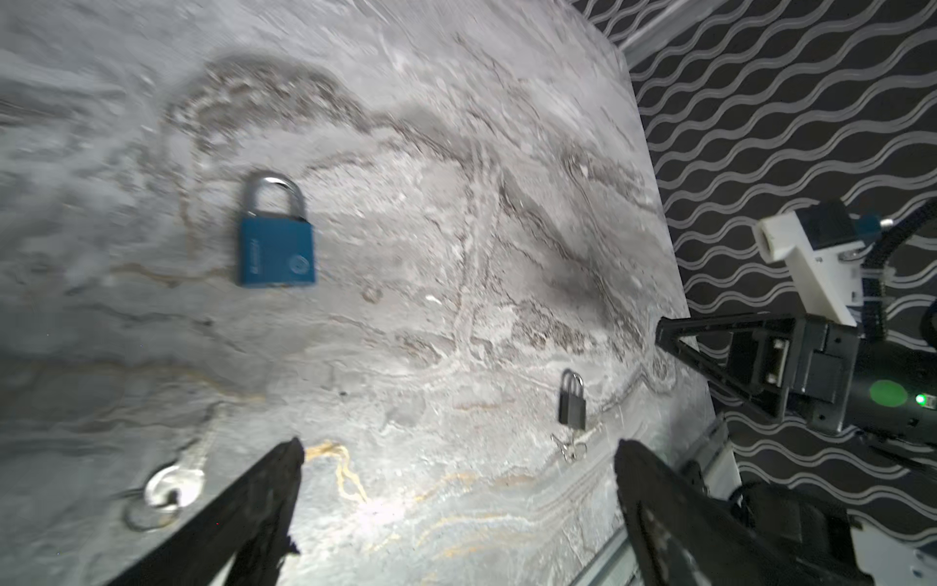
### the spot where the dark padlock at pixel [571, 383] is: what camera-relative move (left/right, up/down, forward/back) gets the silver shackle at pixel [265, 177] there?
Right: 0.231 meters; down: 0.160 meters; forward: 0.149 meters.

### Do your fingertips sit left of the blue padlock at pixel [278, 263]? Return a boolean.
False

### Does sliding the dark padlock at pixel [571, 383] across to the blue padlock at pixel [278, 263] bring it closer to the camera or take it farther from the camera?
Closer.

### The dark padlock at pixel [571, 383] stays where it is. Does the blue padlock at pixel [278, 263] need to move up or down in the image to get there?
Down.

